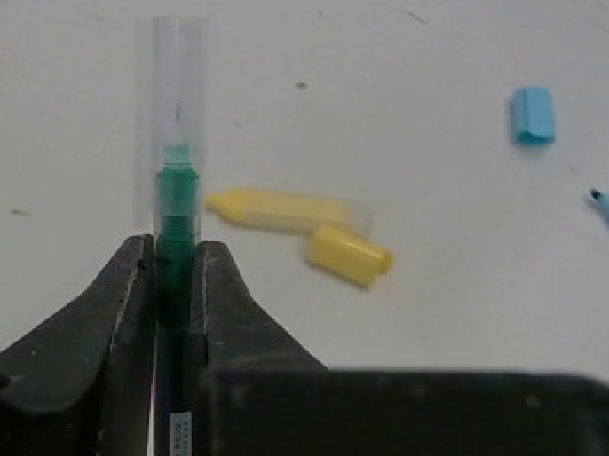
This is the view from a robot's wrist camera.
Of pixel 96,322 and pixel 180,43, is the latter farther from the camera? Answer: yes
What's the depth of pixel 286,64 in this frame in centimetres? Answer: 48.8 centimeters or so.
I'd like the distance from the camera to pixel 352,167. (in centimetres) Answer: Roughly 44.7 centimeters from the viewpoint.
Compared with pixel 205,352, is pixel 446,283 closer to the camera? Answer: no
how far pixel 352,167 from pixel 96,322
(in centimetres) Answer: Somewhere around 36.1 centimeters.
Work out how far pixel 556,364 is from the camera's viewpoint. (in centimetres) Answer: It's about 39.2 centimeters away.
